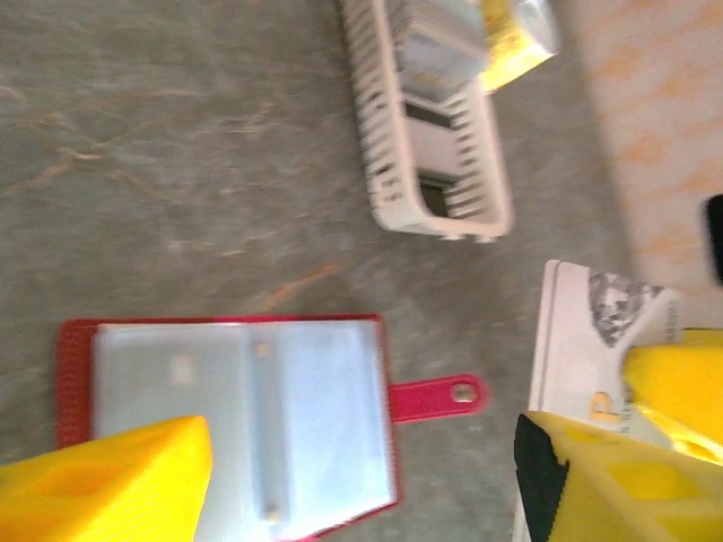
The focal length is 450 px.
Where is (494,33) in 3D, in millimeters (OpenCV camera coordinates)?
(114, -197, 364)

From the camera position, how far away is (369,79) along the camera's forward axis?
279 millimetres

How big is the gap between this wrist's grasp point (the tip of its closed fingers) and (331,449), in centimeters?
13.0

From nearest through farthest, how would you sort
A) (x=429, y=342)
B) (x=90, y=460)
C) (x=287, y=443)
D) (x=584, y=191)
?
(x=90, y=460)
(x=287, y=443)
(x=429, y=342)
(x=584, y=191)

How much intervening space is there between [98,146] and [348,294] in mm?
141

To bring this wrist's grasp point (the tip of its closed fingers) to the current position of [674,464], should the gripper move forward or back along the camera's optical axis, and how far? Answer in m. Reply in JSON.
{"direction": "back", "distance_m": 0.027}

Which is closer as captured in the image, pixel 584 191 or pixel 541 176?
pixel 541 176

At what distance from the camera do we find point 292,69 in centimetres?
26.5

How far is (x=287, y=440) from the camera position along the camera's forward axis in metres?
0.20

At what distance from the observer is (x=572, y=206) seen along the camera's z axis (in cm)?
49.7

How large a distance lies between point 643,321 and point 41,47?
9.67 inches

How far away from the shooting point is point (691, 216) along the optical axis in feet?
1.97

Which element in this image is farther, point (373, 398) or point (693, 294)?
point (693, 294)

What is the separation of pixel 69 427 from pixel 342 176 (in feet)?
0.62

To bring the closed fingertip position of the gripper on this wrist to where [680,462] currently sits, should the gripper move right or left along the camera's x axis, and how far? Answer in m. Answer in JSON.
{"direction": "right", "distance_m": 0.048}

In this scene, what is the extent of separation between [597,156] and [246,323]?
0.57m

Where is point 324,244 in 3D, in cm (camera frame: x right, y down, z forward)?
(-1.8, -1.6, 25.1)

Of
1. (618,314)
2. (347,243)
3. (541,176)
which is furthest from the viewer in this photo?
(541,176)

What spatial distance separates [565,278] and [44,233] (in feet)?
0.60

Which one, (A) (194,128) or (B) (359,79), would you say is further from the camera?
(B) (359,79)

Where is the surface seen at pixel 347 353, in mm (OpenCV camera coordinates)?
(-4, 43, 232)

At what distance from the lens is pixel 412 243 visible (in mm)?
301

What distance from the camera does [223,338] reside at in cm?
18.6

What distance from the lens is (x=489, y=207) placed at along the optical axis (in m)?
0.31

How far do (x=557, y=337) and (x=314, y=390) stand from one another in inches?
4.82

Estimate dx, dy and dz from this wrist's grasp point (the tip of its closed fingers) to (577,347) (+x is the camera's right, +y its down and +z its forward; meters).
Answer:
(0.064, -0.013, 0.036)

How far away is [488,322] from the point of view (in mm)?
339
